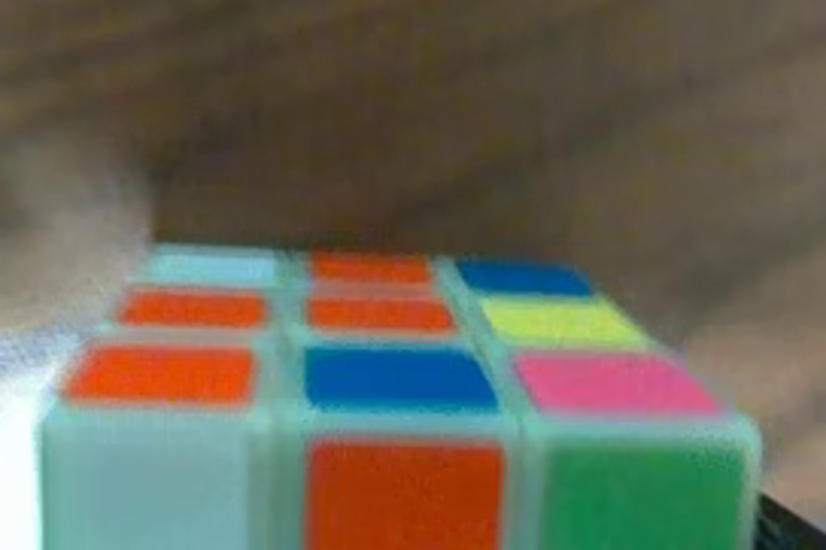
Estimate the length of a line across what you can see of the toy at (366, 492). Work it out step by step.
Actual size: about 5.4 cm
Edge pixels: (44, 492), (754, 492)
Apparent size = 754 - 44 = 710 px
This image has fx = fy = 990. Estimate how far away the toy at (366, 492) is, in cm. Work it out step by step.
Depth = focal length * actual size / apparent size = 990 * 5.4 / 710 = 7.5 cm
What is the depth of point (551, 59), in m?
0.128
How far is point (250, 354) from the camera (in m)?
0.087
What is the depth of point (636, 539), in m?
0.075
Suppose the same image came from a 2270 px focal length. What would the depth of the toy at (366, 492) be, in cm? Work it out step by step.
Depth = focal length * actual size / apparent size = 2270 * 5.4 / 710 = 17.3 cm
